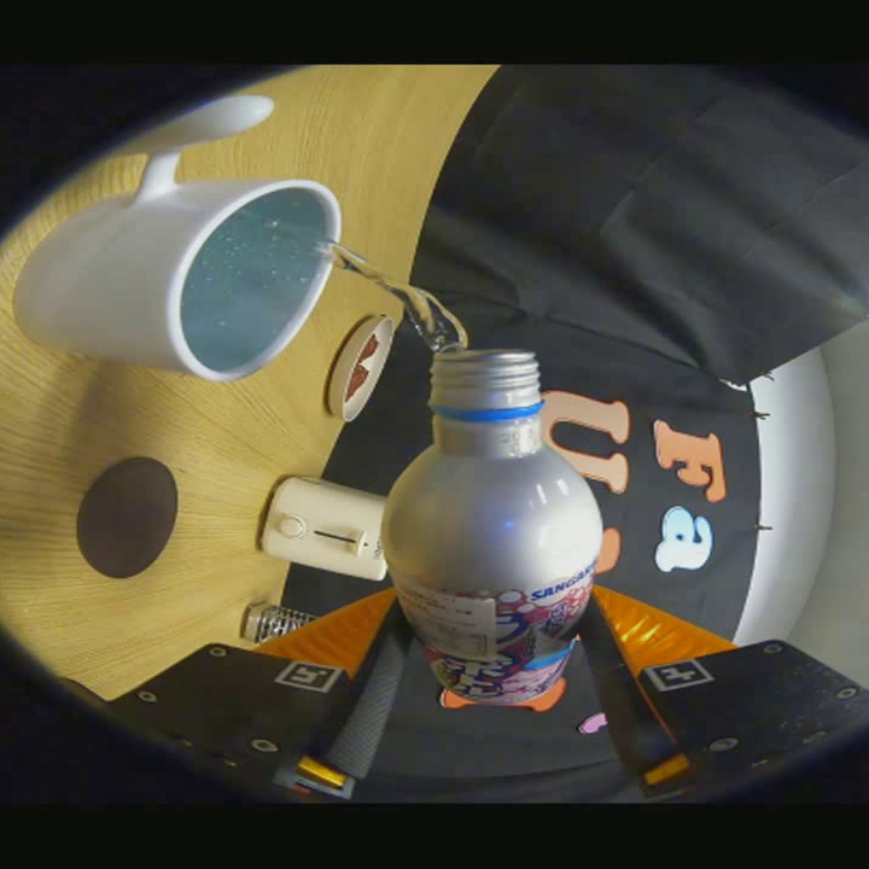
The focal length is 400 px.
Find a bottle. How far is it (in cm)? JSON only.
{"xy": [493, 520], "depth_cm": 9.2}
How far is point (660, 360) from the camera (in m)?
1.040
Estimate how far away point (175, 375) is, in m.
0.176
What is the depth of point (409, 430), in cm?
81.3
